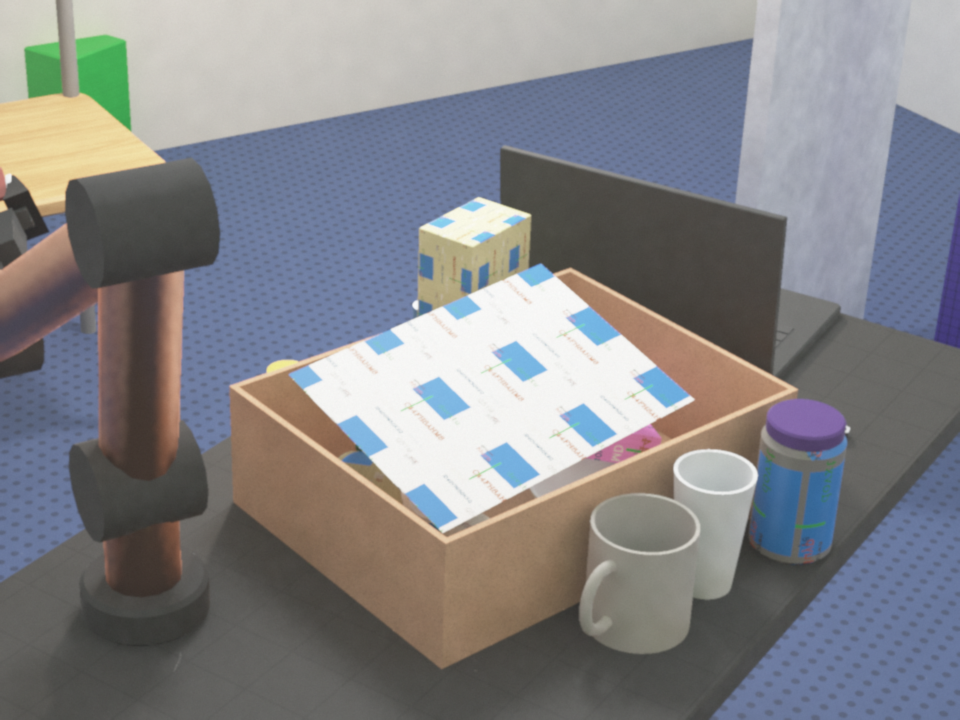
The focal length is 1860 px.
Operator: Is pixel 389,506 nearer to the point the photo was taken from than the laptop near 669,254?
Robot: Yes.
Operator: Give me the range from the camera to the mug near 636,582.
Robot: 4.8 feet.
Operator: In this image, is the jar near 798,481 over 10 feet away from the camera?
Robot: No.
